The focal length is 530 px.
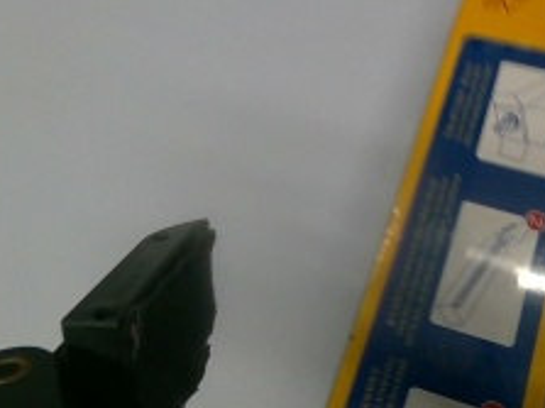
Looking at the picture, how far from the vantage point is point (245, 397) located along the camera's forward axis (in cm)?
19.1

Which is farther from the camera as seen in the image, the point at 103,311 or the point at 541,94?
the point at 541,94

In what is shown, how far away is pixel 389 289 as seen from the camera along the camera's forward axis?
144mm

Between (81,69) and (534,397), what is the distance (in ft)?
0.778

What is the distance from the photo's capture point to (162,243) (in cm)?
9.2

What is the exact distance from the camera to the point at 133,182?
23.5 cm

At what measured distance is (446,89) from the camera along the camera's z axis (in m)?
0.167

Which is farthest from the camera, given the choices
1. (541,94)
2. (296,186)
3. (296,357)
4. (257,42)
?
(257,42)

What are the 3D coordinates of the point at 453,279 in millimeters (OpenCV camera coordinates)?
(50, 21, 142)

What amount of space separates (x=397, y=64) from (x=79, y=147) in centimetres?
14.7

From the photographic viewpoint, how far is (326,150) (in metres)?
0.229

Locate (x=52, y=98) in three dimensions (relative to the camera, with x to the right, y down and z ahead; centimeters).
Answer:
(-10.0, -4.8, 26.0)

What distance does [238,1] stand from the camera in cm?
27.1

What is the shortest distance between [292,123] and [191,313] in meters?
0.160

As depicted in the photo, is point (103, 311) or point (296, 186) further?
point (296, 186)

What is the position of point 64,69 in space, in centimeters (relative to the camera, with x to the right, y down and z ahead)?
(-9.7, -6.3, 26.7)

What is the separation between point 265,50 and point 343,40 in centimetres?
3.7

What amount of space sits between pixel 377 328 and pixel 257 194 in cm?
9.9

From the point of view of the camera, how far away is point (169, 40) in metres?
0.266

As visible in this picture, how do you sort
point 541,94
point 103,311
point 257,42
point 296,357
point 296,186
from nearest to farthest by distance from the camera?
point 103,311 < point 541,94 < point 296,357 < point 296,186 < point 257,42

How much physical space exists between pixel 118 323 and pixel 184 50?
21.2 centimetres

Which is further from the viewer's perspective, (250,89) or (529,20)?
(250,89)

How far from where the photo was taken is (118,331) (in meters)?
0.070
